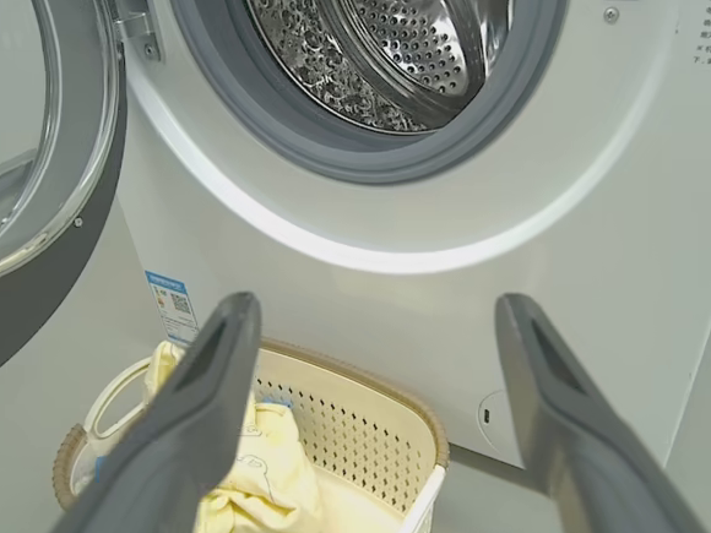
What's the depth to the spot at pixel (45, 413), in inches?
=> Looks like 28.3 inches.
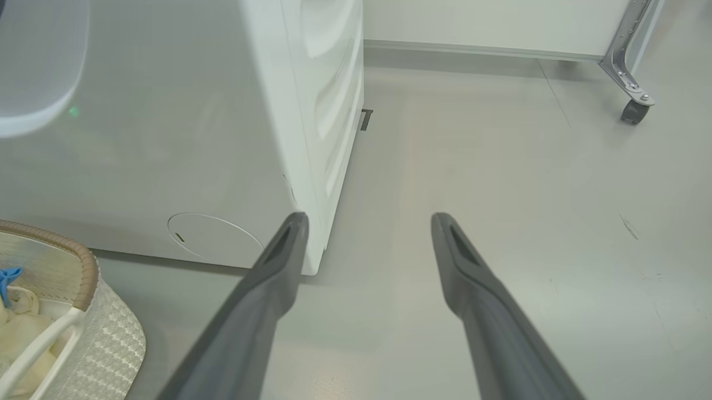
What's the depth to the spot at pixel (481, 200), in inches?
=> Looks like 20.2 inches.
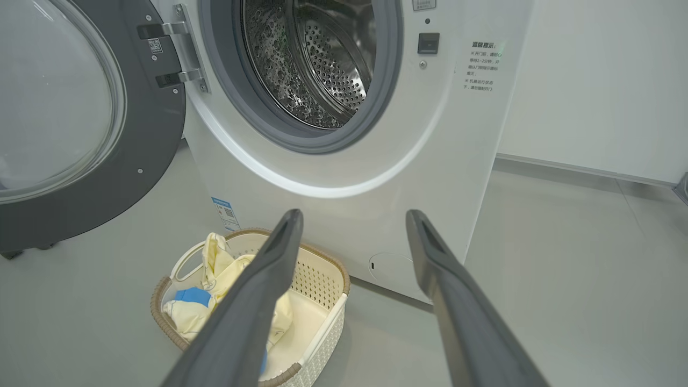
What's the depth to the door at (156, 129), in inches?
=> Looks like 16.8 inches.
